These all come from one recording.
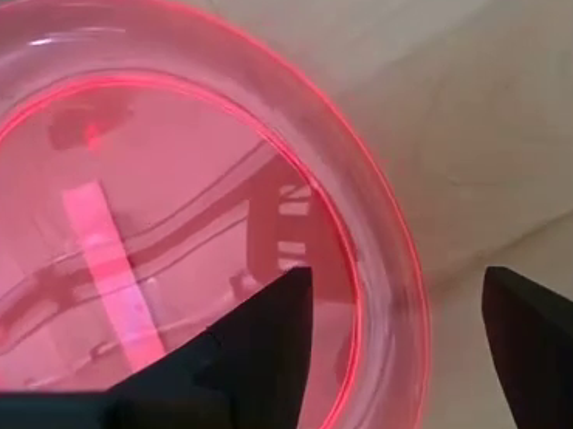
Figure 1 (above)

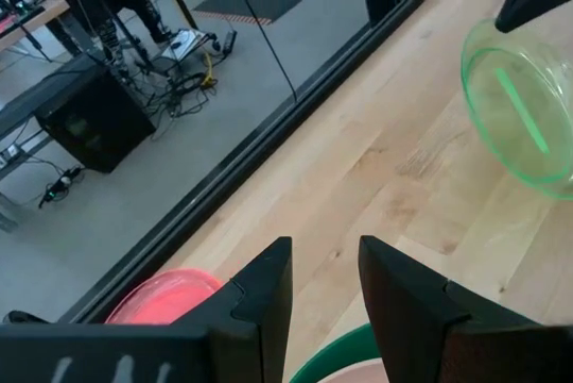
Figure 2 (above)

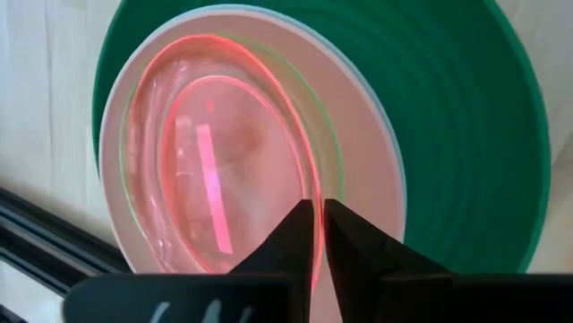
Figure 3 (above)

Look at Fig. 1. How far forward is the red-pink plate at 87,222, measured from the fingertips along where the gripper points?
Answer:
2.5 centimeters in the pointing direction.
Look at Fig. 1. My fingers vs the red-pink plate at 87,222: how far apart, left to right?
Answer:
Just about 8.0 centimeters to the left.
